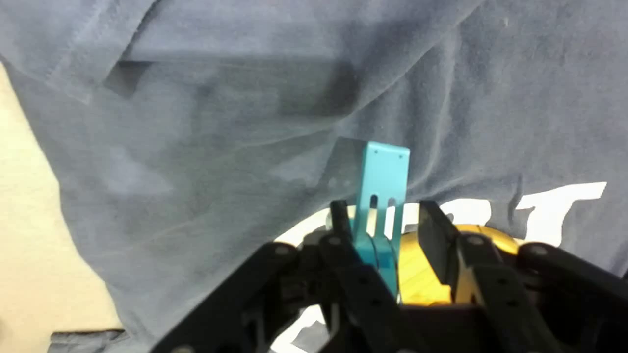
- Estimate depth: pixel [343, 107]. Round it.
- Depth: 0.20 m.
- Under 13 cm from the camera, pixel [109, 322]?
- no
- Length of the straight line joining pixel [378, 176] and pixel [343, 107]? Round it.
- Straight line: 0.05 m.
